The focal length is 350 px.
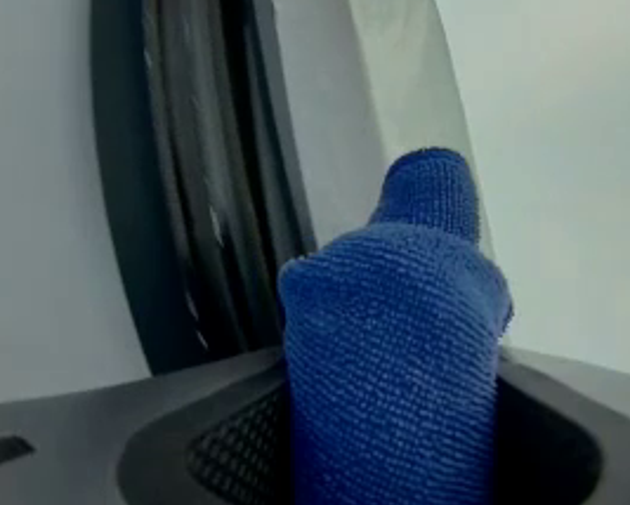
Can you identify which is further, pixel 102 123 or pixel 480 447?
pixel 102 123

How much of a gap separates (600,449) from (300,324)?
6.9 cm

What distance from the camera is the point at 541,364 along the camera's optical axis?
80 mm

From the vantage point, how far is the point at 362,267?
0.278 feet

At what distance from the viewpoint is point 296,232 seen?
15.8cm

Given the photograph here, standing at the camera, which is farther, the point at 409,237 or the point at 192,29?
the point at 192,29

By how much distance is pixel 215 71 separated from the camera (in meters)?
0.142

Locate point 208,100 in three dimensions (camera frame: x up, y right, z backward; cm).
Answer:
(6.2, -4.7, -14.3)

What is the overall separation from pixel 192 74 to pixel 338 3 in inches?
3.27

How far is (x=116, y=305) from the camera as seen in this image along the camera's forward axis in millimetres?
209

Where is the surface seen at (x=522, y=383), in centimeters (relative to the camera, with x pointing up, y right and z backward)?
(-3.3, 4.6, -7.4)

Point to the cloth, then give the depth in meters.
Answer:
[390,414], 0.079 meters

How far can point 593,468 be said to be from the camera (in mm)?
48

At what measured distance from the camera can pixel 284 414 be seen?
9.5 cm

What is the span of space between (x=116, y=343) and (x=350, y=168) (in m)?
0.169

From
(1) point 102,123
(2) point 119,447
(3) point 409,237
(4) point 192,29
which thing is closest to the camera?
(2) point 119,447

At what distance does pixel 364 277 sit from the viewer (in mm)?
84

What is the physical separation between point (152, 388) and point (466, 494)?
0.245 ft
